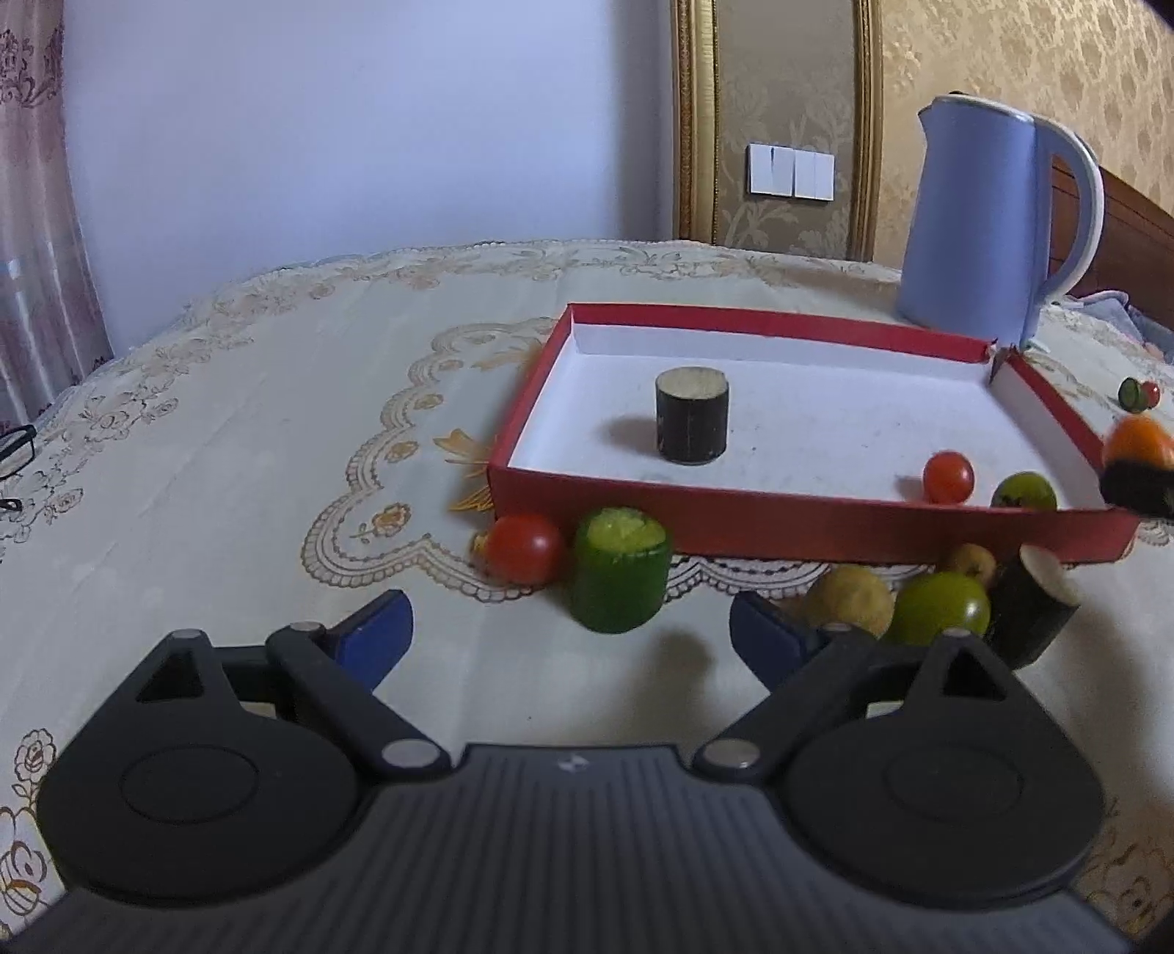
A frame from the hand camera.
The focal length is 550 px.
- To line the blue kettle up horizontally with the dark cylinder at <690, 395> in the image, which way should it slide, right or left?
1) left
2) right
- 1) left
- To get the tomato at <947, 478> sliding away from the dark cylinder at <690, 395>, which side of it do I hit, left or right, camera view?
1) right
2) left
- 2) left
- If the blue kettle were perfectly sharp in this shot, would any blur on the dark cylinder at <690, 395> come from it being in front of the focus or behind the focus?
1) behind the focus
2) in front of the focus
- 2) in front of the focus
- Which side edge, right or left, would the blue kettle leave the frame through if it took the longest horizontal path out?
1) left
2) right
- 1) left
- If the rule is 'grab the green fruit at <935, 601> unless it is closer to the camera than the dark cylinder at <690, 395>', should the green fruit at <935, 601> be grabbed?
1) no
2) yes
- 1) no
